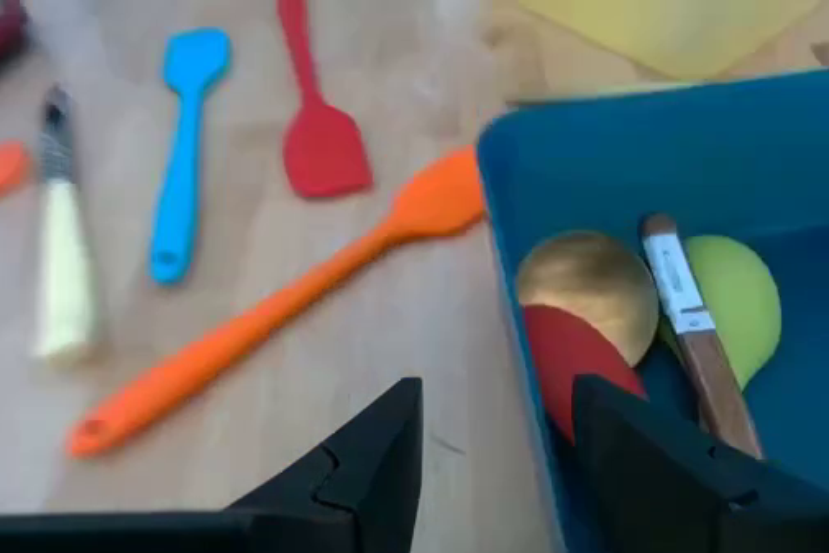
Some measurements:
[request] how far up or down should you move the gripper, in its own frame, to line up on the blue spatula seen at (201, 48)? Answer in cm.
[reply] Move the gripper 9.0 centimeters up.
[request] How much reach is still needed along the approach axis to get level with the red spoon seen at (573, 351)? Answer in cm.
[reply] Looks like 3.7 centimeters.
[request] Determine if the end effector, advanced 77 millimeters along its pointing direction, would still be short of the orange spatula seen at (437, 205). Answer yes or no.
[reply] yes
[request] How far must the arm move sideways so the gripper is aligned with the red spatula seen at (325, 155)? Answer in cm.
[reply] My estimate is 6.8 centimeters left.
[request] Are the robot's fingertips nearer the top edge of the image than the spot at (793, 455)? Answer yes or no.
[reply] Yes.
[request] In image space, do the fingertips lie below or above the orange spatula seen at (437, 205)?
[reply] The fingertips appear below the orange spatula seen at (437, 205) in the frame.
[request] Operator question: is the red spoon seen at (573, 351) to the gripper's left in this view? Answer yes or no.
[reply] no
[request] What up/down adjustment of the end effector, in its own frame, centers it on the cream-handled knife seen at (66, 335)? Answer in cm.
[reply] Move the gripper 2.3 centimeters down.
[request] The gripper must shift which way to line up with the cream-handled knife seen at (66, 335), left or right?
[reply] Looks like left.
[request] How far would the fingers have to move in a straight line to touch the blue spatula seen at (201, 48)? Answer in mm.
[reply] 317 millimeters, roughly.
